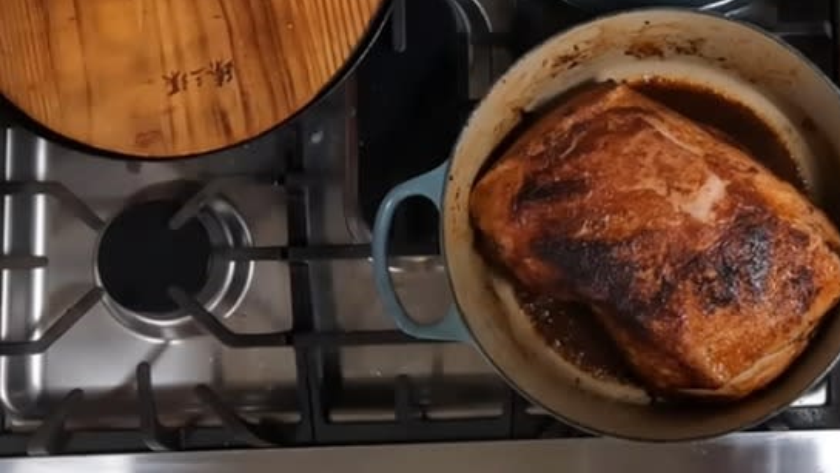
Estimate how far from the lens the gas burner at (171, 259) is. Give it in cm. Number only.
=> 117.4
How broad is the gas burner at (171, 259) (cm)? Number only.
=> 10.8
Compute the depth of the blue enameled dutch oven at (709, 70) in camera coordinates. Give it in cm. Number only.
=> 118.8
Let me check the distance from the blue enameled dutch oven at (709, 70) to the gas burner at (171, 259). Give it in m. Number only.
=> 0.381
